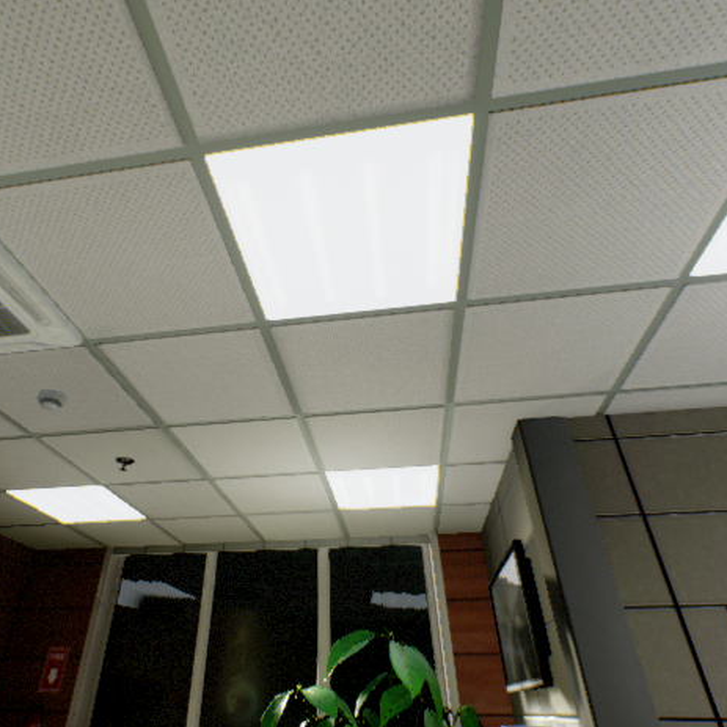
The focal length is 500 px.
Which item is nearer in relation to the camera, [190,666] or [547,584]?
[547,584]

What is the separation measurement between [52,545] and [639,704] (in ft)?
20.2

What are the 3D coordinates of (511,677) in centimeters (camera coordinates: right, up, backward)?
(117, -255, -423)

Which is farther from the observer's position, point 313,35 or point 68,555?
point 68,555

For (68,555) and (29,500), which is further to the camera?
(68,555)

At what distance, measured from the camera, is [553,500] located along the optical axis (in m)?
3.25

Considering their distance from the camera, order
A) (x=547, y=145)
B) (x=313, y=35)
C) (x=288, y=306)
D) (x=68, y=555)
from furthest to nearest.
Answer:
(x=68, y=555) > (x=288, y=306) > (x=547, y=145) > (x=313, y=35)

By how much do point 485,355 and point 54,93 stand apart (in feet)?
7.67

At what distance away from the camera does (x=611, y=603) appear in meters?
2.91

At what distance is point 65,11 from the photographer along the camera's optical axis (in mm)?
1369

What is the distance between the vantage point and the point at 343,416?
3.45m

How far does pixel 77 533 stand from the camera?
5457mm

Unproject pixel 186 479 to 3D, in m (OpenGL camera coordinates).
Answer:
(-1.59, -1.03, -4.30)

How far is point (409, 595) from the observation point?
5.66 m

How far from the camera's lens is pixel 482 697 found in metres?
4.96

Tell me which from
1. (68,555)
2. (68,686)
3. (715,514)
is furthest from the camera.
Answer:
(68,555)

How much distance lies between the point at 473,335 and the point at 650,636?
186 cm

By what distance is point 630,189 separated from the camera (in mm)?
2050

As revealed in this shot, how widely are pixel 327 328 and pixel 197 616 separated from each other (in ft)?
15.3

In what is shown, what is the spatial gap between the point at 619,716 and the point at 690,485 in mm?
1391

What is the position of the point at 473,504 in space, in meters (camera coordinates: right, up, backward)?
(1.04, -1.38, -5.03)

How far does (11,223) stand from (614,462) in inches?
141

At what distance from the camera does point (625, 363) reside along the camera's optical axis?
10.2 feet
